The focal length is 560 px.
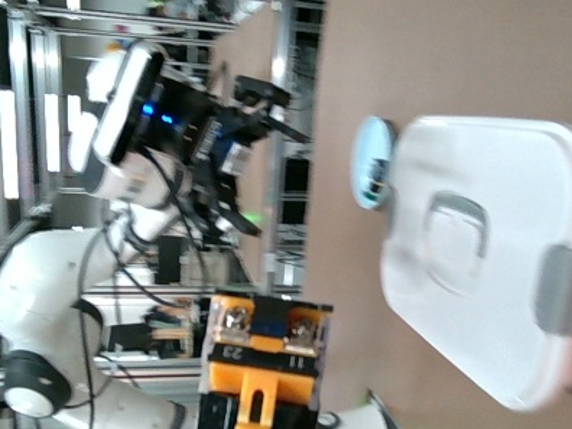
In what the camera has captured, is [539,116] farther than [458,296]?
Yes

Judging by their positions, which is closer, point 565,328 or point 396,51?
point 565,328

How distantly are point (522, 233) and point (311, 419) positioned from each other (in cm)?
37.3

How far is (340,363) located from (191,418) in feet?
1.501

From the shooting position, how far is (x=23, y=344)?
79.2 cm

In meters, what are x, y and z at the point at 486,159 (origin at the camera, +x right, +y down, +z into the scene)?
(0.179, -0.048, 0.505)

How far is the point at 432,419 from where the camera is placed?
0.874 meters

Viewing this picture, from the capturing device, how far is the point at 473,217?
20.48 inches

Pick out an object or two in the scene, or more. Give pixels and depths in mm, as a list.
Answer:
- switch [257,399]: 133 mm

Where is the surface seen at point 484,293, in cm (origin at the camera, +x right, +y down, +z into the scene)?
(18.0, 7.2, 50.1)

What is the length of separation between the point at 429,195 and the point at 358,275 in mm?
655

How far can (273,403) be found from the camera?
5.17 inches

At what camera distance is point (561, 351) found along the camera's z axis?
426 millimetres

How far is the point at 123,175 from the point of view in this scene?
54.8 cm

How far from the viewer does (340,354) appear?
133.2 cm

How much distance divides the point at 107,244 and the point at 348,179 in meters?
0.700

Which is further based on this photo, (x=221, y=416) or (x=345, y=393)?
(x=345, y=393)

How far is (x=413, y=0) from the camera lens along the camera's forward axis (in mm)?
1027
